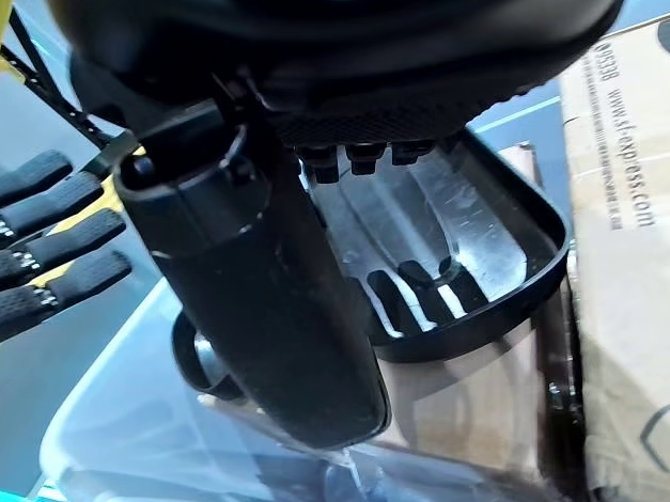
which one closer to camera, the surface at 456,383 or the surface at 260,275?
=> The surface at 260,275
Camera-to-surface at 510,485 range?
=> 14.2 centimeters
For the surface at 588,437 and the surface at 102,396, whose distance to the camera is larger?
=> The surface at 102,396
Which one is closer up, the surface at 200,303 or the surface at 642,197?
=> The surface at 200,303
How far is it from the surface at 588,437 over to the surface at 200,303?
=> 12.7 centimeters
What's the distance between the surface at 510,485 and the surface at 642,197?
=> 13.5 centimeters
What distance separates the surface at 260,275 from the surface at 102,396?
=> 32.5 centimeters
